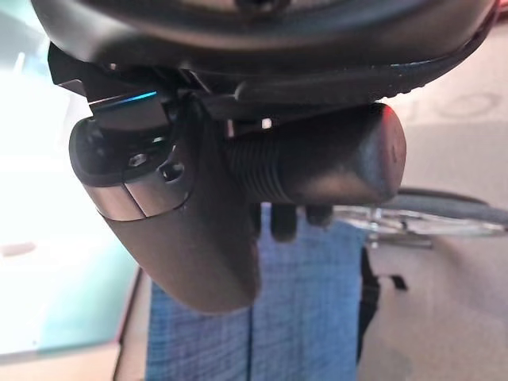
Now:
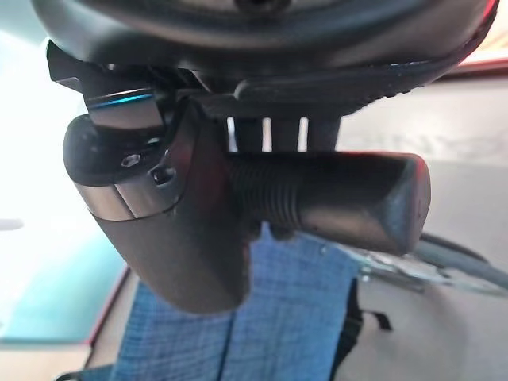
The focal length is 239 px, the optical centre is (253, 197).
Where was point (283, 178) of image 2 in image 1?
moved
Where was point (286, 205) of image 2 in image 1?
moved
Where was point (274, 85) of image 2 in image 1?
on the gripper
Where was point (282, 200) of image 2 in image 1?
moved
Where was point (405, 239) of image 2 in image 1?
on the gripper
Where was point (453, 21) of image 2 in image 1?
on the gripper
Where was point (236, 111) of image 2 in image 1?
on the gripper
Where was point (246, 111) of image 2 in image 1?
on the gripper
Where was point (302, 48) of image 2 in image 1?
on the gripper
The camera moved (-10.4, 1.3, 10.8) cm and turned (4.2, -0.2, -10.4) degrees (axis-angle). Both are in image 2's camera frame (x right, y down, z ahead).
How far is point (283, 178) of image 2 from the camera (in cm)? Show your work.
Match in image 1: it moved, so can't triangulate
Depth by eye ≈ 8.2 cm
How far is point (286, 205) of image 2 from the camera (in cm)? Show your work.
Match in image 1: it moved, so can't triangulate
Depth by eye ≈ 8.1 cm
